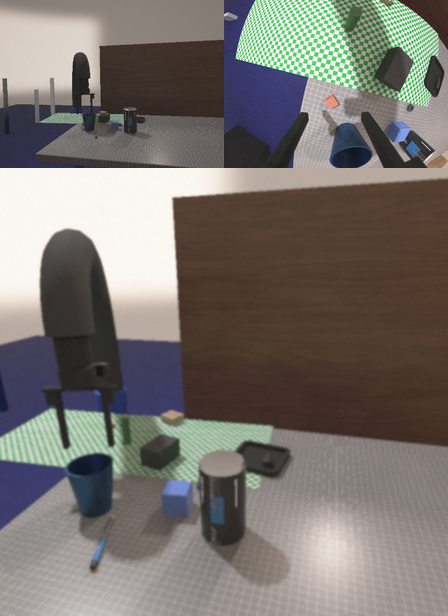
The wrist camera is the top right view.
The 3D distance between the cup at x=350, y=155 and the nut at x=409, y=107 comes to 18 centimetres.
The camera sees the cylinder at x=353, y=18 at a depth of 11 centimetres.
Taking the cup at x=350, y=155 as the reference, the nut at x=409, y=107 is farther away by 3 centimetres.
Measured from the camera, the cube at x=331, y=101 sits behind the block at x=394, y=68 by 3 centimetres.
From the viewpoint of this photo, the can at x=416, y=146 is 15 centimetres away.
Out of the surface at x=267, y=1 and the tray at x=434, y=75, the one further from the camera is the tray at x=434, y=75.
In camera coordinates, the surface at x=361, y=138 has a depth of 14 centimetres.
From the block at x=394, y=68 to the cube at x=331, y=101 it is 12 centimetres.
